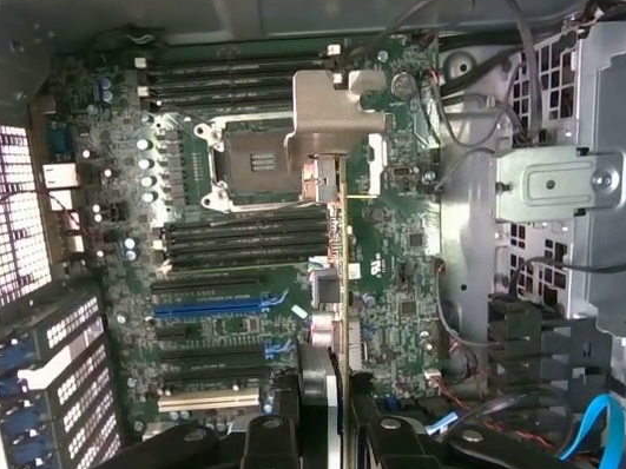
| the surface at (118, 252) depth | 38 centimeters |
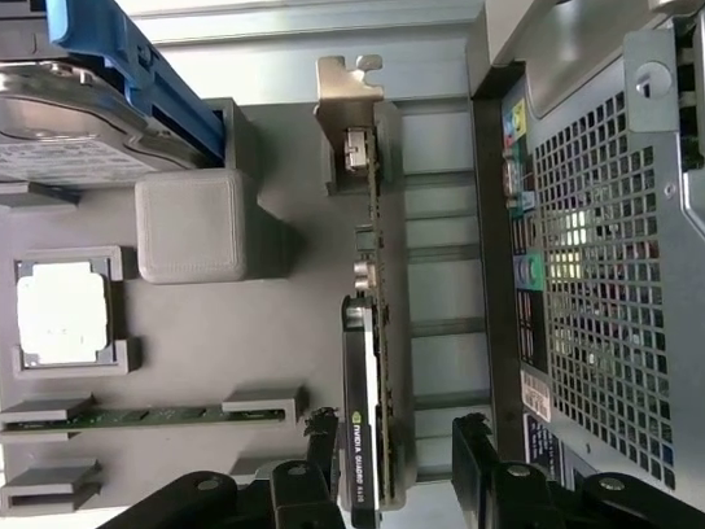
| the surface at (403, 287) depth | 27 centimeters |
